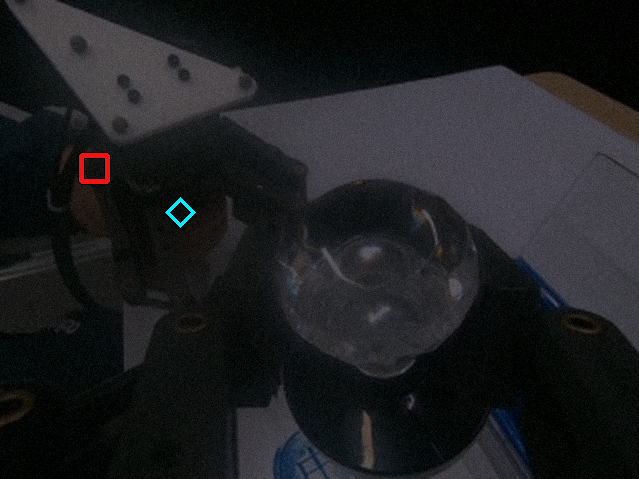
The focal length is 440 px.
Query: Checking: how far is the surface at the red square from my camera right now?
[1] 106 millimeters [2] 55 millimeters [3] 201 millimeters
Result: 3
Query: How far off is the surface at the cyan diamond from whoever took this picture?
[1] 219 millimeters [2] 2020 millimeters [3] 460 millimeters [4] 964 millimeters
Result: 1
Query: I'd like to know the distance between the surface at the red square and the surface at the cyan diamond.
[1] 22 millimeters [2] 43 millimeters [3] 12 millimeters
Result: 2
